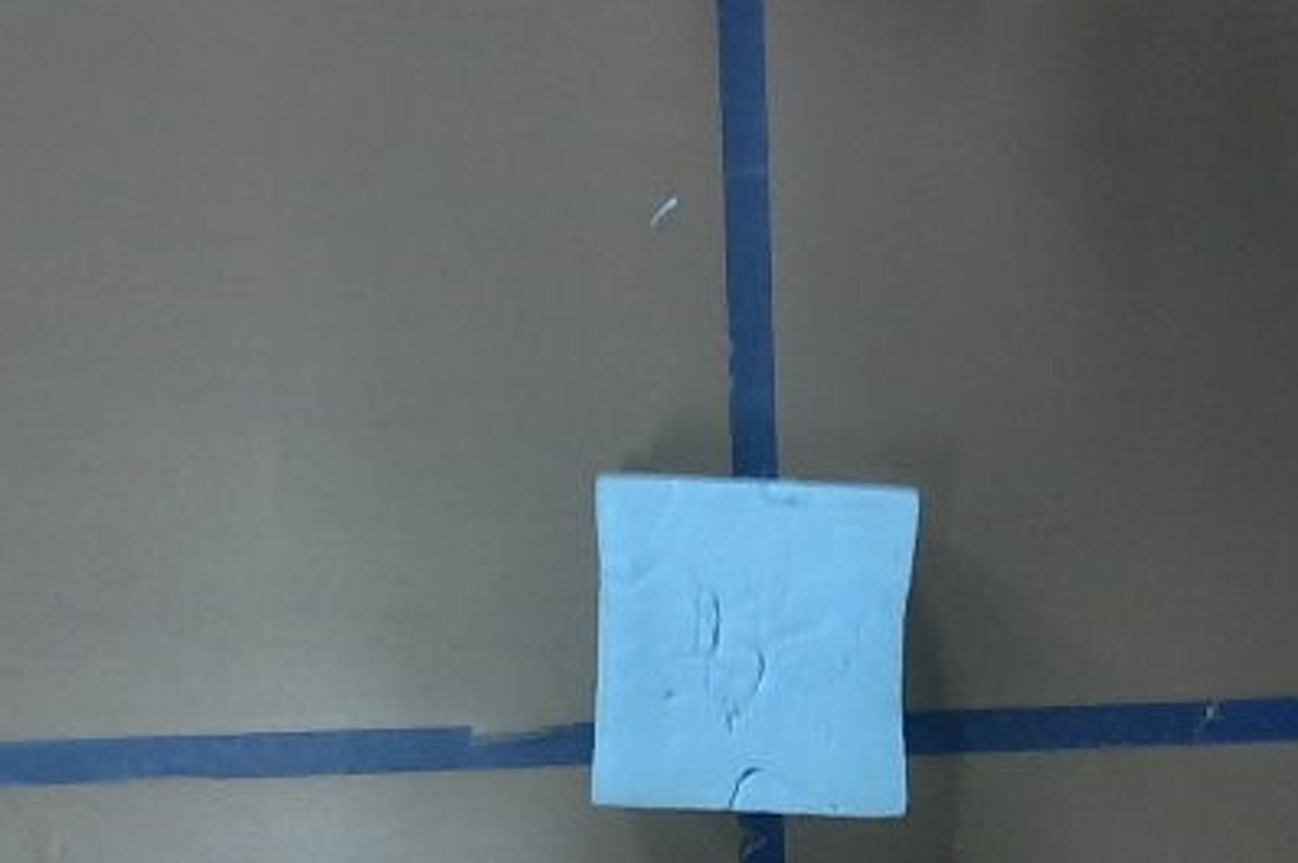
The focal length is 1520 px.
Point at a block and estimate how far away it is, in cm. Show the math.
Location: (750, 593)
Edges: (745, 807), (759, 481)
Apparent size = √((759 - 745)² + (807 - 481)²) = 326 px
Real size ≈ 6.0 cm
Depth = focal length × real size / apparent size = 1520 × 6.0 / 326 = 28.0 cm
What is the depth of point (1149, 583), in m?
0.334
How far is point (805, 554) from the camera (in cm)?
27.3
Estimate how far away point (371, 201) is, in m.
0.322
